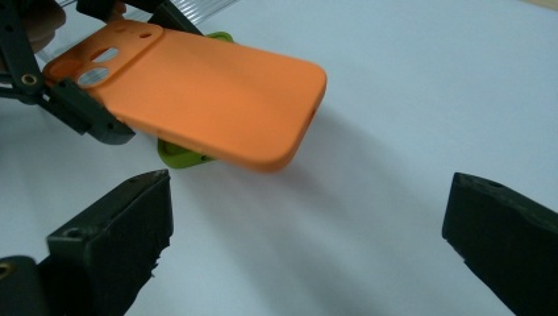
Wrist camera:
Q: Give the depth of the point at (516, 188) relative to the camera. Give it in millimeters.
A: I'd say 179 mm.
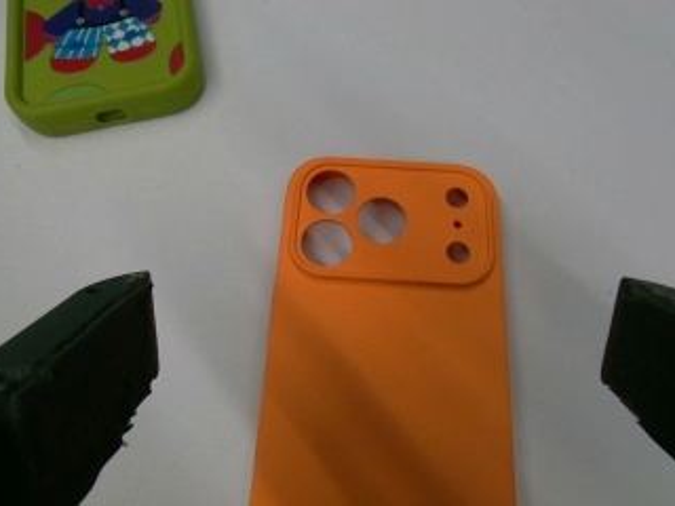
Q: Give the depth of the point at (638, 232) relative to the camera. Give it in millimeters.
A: I'd say 164 mm.
